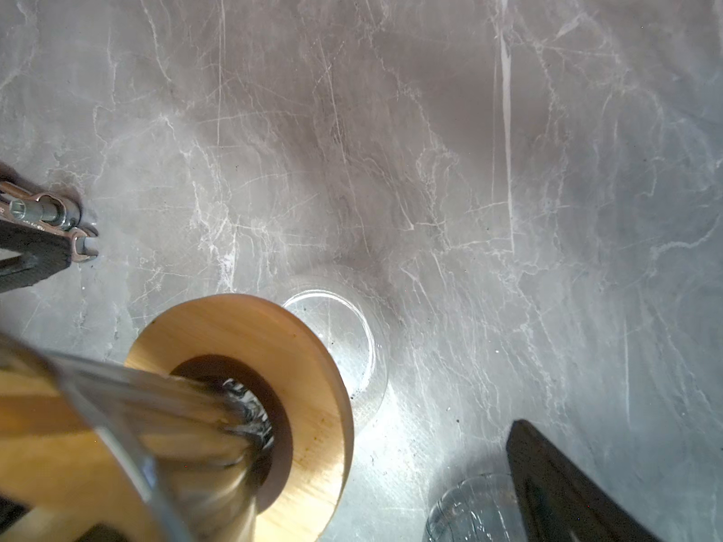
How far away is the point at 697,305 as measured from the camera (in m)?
0.180

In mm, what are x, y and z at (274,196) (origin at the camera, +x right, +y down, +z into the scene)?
(-68, -55, 241)

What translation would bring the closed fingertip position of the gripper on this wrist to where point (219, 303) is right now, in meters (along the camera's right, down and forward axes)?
(-0.056, -0.036, 0.022)

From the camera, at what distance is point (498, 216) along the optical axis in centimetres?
20.3

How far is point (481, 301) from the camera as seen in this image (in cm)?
20.9

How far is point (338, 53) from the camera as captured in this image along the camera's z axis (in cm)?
22.0

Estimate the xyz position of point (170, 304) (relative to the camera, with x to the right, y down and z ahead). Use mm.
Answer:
(-165, 26, 271)

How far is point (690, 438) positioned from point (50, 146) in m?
0.545

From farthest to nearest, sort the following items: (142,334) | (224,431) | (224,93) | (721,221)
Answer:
(224,93) → (721,221) → (142,334) → (224,431)

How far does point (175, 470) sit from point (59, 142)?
349 millimetres

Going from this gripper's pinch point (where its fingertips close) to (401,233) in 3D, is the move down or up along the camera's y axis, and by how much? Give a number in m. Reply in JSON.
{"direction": "up", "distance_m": 0.073}

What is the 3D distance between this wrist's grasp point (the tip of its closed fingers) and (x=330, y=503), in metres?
0.035

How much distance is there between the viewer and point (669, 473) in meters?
0.190

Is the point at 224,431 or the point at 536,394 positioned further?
the point at 536,394

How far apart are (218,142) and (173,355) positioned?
185mm

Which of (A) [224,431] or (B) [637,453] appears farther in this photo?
(B) [637,453]

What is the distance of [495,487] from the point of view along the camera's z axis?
0.200m

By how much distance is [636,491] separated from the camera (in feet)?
0.640

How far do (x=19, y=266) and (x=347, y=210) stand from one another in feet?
0.558

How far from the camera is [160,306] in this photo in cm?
27.4

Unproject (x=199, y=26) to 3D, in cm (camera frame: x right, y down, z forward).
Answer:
(-13.0, -18.4, 24.5)

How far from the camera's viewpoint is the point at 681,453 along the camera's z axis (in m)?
0.188

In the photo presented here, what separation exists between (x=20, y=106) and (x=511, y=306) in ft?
1.523

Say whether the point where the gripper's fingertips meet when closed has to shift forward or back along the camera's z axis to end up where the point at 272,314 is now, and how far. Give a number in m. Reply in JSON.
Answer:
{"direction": "forward", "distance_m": 0.019}

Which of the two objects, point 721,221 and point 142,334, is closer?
point 142,334

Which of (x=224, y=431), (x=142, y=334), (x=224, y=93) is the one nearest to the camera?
(x=224, y=431)

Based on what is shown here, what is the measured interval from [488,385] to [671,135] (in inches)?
7.31
